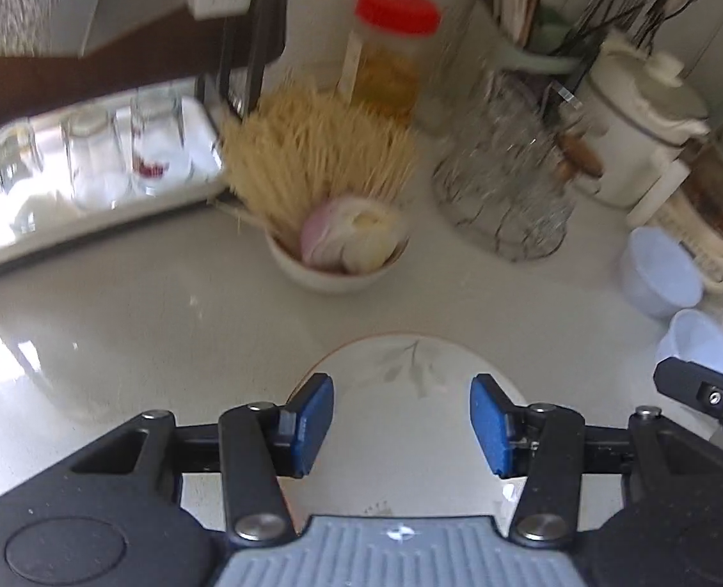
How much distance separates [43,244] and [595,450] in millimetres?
425

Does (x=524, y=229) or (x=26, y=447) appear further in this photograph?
(x=524, y=229)

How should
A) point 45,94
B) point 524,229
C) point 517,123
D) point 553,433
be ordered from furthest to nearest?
point 524,229 → point 517,123 → point 45,94 → point 553,433

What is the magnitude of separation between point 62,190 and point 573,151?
1.574ft

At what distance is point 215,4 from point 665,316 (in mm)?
550

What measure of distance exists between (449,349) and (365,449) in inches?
3.75

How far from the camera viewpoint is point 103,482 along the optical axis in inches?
2.65

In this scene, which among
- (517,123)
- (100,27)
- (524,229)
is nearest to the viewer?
(100,27)

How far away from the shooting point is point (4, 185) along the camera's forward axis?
33.7 cm

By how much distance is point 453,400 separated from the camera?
1.164 feet

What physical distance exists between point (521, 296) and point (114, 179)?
415mm

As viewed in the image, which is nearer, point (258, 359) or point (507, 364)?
point (258, 359)

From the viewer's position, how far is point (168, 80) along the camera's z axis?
14.86 inches

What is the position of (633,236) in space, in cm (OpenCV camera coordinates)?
(31.8, -6.5, 50.1)

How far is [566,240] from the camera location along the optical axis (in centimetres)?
52.9

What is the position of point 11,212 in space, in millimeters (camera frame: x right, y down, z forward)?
(-327, -70, 356)

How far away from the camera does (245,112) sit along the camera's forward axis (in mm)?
362

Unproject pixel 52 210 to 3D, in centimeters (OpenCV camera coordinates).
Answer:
(-29.2, -7.4, 37.9)

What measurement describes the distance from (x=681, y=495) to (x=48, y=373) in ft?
1.262

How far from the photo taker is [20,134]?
1.060ft

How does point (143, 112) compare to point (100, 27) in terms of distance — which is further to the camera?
point (143, 112)

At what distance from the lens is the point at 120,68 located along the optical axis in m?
0.334

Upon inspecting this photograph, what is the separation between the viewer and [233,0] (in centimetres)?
28.4
